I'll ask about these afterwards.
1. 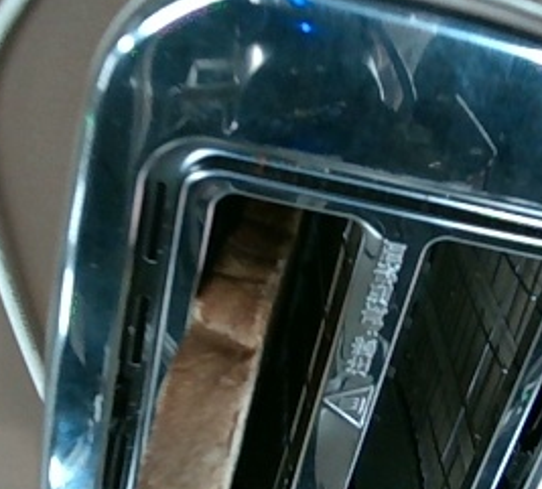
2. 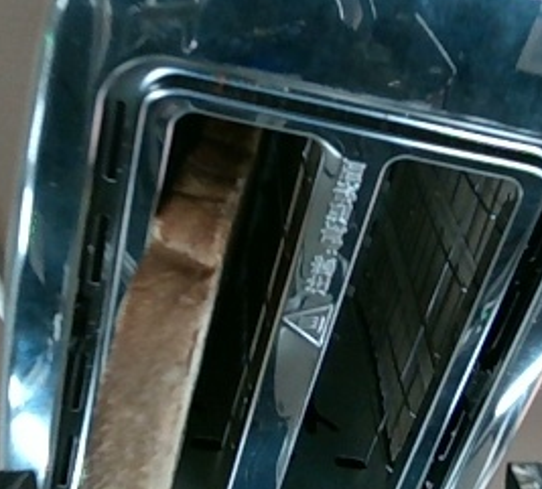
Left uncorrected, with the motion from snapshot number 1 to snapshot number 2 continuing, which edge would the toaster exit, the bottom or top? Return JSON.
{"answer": "top"}
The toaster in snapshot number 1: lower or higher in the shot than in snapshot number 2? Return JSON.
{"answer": "lower"}
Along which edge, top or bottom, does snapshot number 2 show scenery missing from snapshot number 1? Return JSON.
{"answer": "bottom"}
